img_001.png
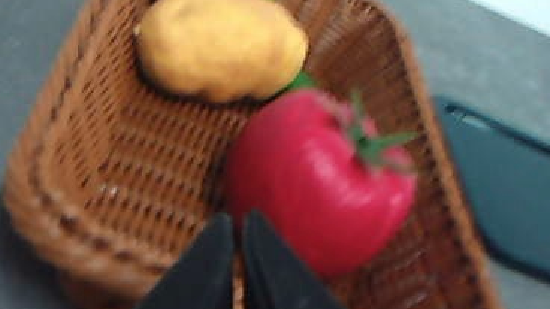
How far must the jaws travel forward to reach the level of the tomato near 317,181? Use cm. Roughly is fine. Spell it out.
thirteen centimetres
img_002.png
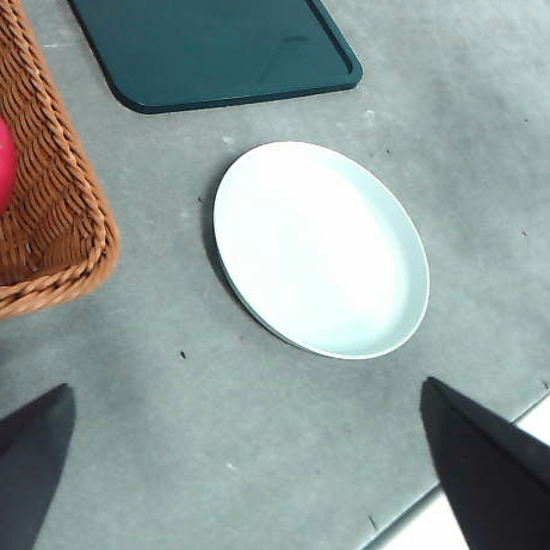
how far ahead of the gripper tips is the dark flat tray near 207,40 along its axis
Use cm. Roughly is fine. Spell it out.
forty-two centimetres
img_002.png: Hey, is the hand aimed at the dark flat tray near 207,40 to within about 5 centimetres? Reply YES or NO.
NO
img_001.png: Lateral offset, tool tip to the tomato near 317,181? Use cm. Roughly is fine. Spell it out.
three centimetres right
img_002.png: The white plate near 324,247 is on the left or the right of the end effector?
right
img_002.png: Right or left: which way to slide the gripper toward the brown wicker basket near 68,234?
left
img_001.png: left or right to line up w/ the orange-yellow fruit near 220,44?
left
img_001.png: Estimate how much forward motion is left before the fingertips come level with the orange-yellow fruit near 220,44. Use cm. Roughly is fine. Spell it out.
twenty-two centimetres
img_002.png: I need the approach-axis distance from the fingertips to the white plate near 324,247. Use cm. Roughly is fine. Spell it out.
thirty centimetres
